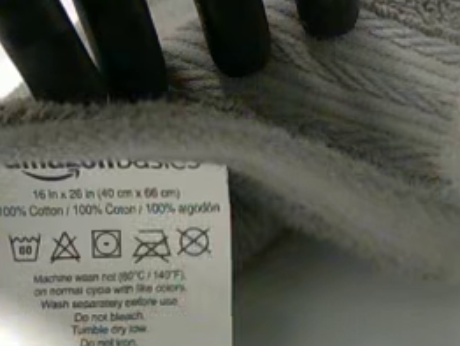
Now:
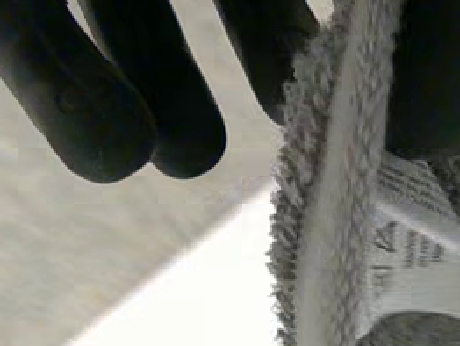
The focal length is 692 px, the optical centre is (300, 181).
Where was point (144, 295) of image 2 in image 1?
out of view
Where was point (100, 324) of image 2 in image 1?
out of view
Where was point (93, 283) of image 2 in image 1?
out of view
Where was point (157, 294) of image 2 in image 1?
out of view
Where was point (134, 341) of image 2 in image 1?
out of view
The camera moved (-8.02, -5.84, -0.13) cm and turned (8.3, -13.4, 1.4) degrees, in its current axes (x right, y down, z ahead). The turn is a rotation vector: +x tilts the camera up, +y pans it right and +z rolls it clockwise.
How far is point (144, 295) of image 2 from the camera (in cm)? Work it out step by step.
In image 1: out of view, so can't triangulate
Depth by eye ≈ 64.1 cm
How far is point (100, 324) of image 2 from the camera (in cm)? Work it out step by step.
In image 1: out of view, so can't triangulate
Depth by eye ≈ 64.2 cm
